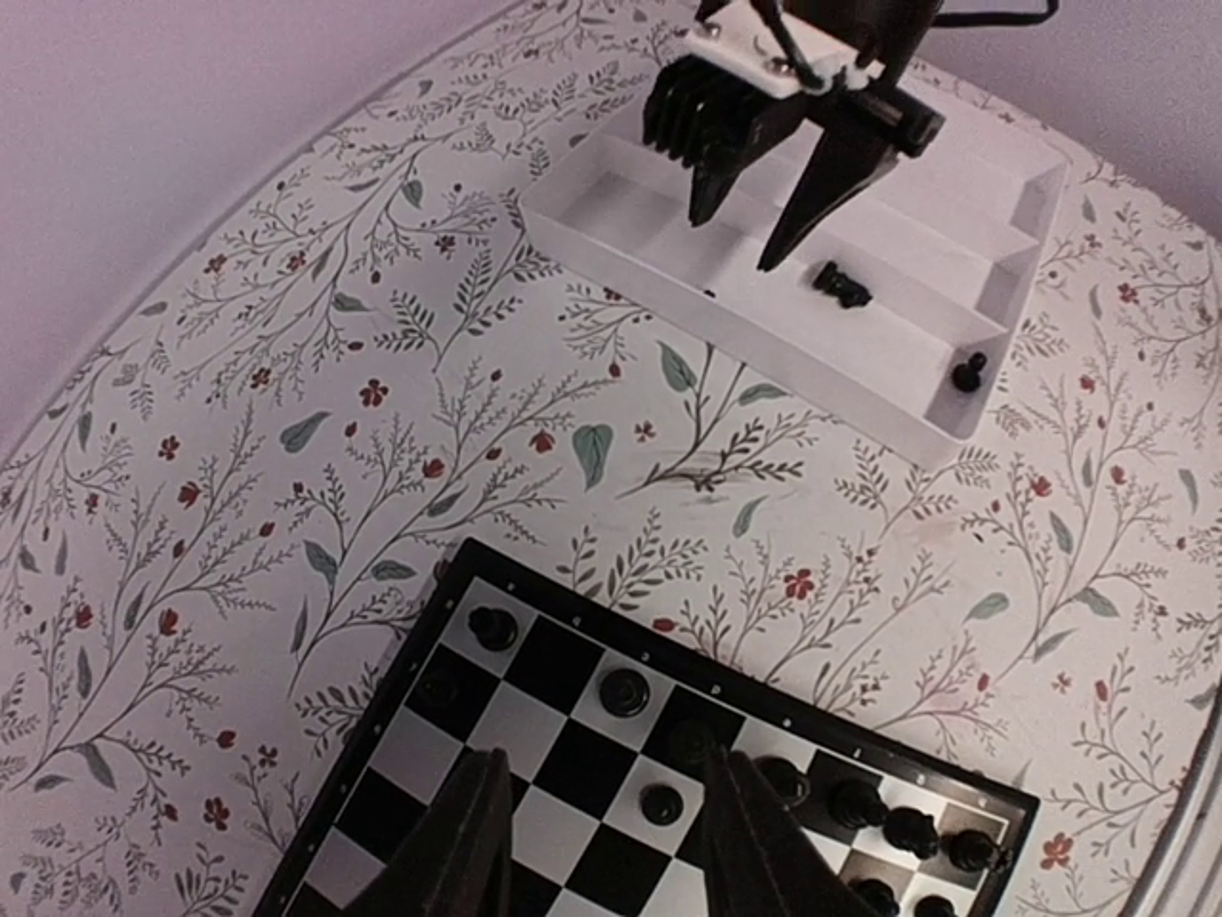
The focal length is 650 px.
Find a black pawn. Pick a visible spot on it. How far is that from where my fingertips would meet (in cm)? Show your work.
Where the fingertips would meet: pixel (607, 779), depth ≈ 9.4 cm
Black pawn: pixel (621, 688), depth ≈ 24.3 cm
Ahead = object depth - fingertip depth = 24.3 - 9.4 = 14.9 cm
Right of the fingertips ≈ 0.6 cm
Down from the fingertips ≈ 4.2 cm
Distance = √(ahead² + right² + down²) = √(14.9² + 0.6² + 4.2²) = 15.5 cm
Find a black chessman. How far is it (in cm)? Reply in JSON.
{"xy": [833, 281], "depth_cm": 33.0}
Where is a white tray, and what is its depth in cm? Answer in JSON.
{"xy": [944, 239], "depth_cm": 34.8}
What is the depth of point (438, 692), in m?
0.25
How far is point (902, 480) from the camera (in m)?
0.29
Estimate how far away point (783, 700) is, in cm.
24.0
